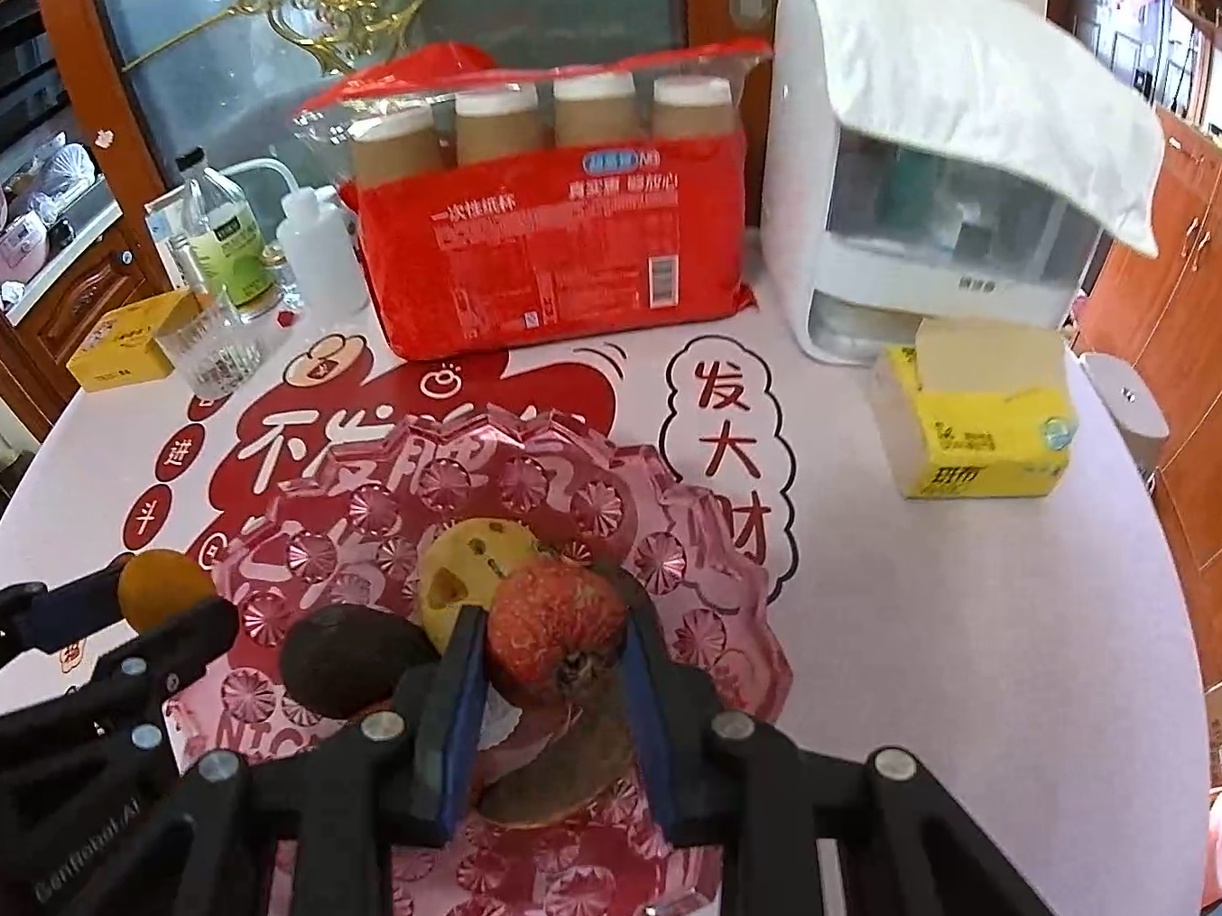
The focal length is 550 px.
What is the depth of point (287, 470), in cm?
37.5
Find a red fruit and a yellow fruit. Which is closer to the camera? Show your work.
Red fruit: at (554, 619), depth ≈ 10.8 cm
Yellow fruit: at (464, 566), depth ≈ 24.0 cm
Comparison: 10.8 < 24.0
Closer: red fruit
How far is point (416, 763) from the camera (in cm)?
7.5
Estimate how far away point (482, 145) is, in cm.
30.5
